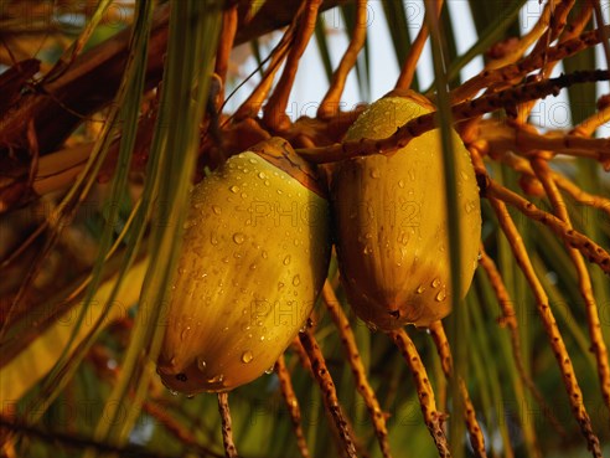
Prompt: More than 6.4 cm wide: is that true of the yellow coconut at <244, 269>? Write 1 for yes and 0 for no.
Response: 1

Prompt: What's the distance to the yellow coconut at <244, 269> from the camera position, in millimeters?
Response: 1158 mm

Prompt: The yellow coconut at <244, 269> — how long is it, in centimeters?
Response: 21.5 cm

